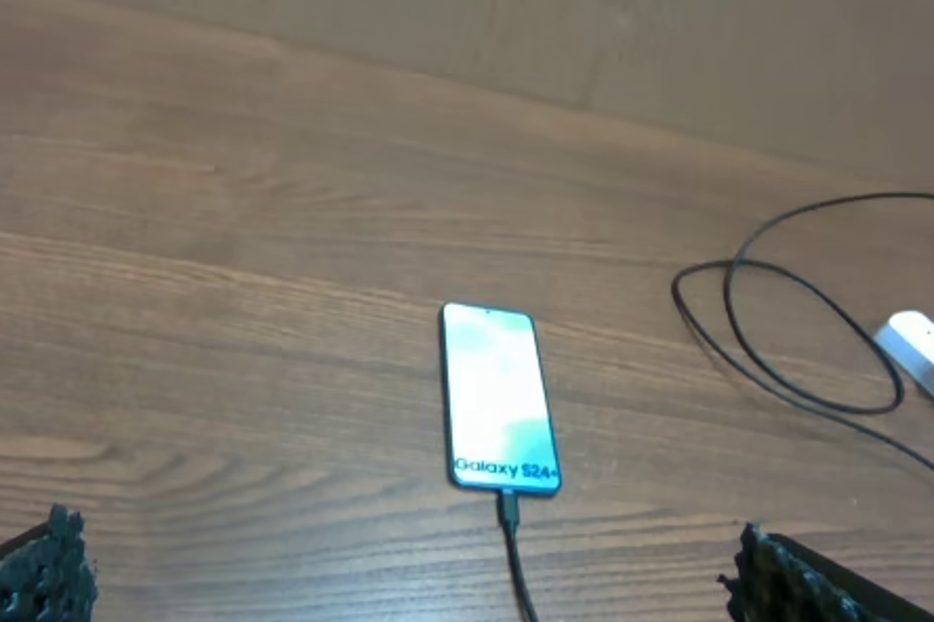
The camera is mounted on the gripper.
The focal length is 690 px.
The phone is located 14.9 inches from the end effector's fingertips.
